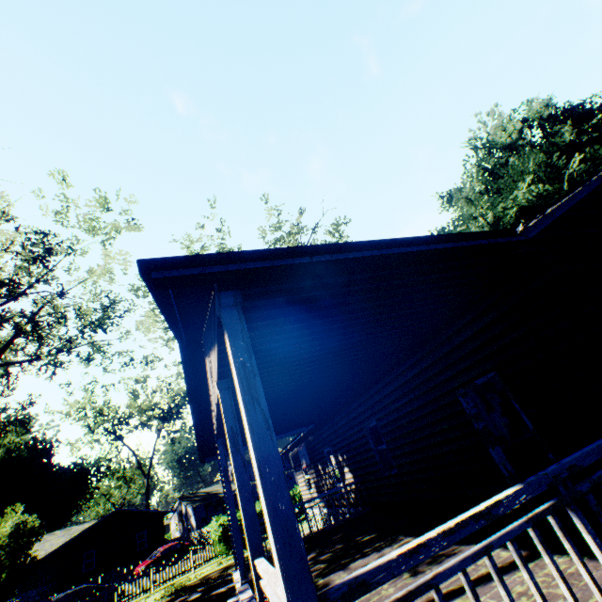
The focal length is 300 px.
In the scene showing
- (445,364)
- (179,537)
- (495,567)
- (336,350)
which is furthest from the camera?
(179,537)

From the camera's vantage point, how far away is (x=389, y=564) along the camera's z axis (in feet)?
6.91

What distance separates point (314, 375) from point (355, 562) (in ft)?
12.6

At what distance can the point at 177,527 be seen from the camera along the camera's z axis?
5147 centimetres

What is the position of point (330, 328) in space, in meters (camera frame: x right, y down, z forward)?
(0.46, 0.43, 4.66)

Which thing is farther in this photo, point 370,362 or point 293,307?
point 370,362

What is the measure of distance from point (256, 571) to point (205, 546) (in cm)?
2291

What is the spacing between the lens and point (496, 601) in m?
3.24

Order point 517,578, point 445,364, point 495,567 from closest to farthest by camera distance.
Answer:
point 495,567 < point 517,578 < point 445,364

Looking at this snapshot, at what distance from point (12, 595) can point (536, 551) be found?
1448 inches

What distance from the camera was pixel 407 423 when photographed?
27.8ft

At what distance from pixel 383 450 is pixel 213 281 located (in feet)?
40.4

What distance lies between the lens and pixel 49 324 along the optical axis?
1555 centimetres

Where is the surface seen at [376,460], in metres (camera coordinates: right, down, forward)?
(2.59, 5.46, 10.31)

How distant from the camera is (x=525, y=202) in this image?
22672mm

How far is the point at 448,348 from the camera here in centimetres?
676

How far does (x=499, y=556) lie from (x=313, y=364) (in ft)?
12.5

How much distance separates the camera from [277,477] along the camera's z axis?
7.26 feet

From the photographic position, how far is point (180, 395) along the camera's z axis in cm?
5362

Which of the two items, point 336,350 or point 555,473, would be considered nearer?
point 555,473

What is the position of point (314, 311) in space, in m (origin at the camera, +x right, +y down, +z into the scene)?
(0.18, 0.14, 4.00)

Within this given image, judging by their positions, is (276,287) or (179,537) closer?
(276,287)

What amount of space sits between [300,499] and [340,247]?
29.6m
